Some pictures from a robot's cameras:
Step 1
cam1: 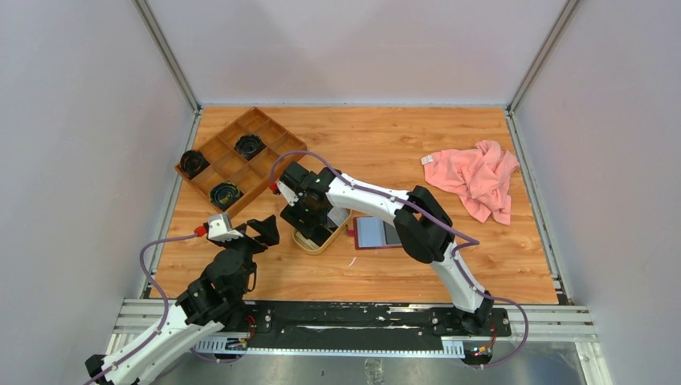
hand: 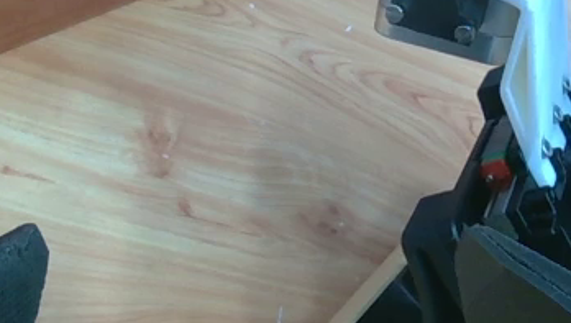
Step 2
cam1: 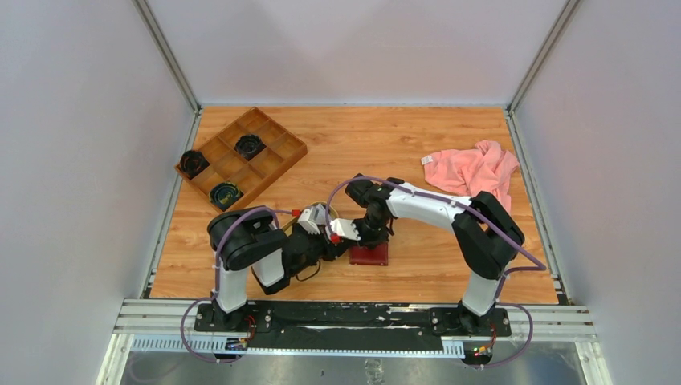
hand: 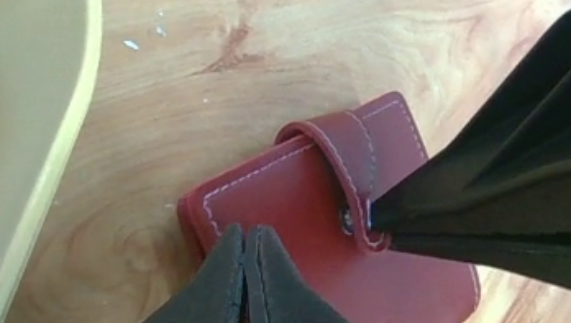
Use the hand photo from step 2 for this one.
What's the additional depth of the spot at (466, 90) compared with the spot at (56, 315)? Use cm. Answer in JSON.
{"estimate_cm": 17.8}
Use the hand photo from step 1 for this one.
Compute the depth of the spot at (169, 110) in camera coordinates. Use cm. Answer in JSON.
{"estimate_cm": 33.3}
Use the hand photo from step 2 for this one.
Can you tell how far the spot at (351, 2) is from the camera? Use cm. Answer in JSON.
{"estimate_cm": 24.6}
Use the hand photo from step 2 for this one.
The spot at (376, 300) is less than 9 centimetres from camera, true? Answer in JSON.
{"estimate": false}
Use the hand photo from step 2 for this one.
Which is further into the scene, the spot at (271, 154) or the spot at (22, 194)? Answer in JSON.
{"estimate": "spot at (271, 154)"}
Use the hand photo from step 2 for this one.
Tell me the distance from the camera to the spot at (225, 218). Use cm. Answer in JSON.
{"estimate_cm": 16.1}
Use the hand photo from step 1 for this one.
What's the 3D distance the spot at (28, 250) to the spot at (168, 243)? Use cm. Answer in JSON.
{"estimate_cm": 16.1}
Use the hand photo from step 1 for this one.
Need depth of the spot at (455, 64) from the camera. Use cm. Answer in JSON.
{"estimate_cm": 46.0}
